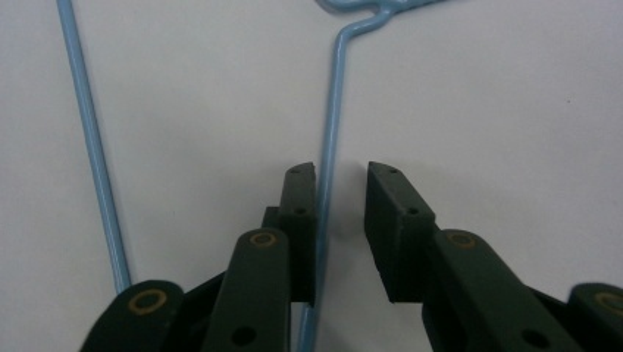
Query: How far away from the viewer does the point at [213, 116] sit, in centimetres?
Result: 11.7 centimetres, roughly.
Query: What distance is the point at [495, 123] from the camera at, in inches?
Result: Depth: 4.4 inches.
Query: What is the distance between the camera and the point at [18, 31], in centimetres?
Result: The camera is 12.4 centimetres from the point at [18, 31].
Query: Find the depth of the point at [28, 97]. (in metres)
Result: The camera is 0.122 metres from the point at [28, 97].
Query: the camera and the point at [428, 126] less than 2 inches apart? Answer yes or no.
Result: no
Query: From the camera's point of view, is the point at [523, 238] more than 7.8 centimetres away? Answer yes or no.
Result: yes
